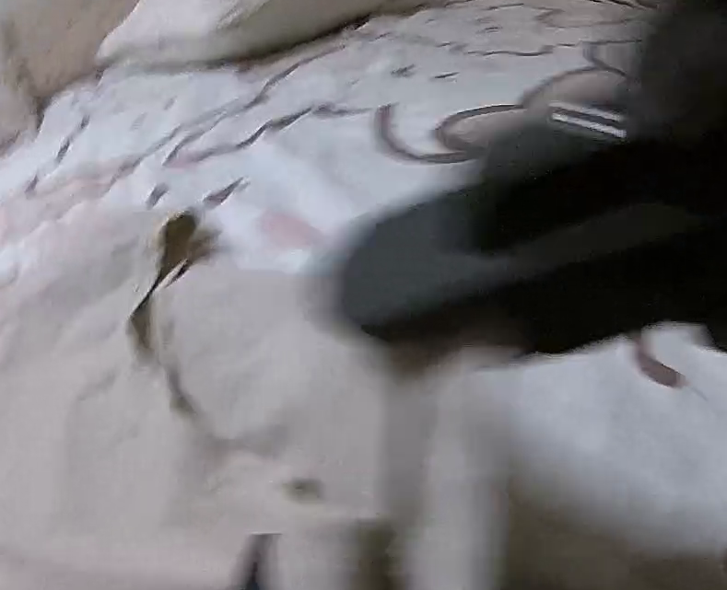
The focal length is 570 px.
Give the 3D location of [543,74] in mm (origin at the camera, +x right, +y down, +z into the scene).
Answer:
(139, -180, 409)

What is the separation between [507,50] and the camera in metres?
0.489

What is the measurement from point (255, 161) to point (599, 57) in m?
0.321

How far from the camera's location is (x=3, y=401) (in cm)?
19.2

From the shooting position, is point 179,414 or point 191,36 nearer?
point 179,414

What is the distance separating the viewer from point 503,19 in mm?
616

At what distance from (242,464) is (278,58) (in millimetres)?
561

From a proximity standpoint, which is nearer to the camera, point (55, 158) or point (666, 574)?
point (666, 574)

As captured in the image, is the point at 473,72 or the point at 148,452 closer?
the point at 148,452

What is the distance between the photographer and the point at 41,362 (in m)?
0.203

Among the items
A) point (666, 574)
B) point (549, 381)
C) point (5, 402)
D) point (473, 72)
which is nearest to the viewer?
point (666, 574)

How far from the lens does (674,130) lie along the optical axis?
0.130ft

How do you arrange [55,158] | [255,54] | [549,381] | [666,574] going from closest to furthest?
[666,574], [549,381], [55,158], [255,54]

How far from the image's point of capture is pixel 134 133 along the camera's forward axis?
488mm

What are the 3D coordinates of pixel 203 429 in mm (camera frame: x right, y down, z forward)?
(-48, 39, 159)

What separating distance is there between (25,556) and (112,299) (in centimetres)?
10.7

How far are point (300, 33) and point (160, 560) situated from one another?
621 millimetres

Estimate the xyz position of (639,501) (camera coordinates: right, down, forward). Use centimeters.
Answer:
(6.4, 4.5, 11.2)

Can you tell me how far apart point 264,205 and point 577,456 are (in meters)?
0.202

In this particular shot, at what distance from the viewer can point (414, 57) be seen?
1.631 feet

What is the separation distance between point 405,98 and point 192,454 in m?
0.310

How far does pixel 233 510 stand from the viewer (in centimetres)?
13.2

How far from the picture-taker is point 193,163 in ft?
1.202
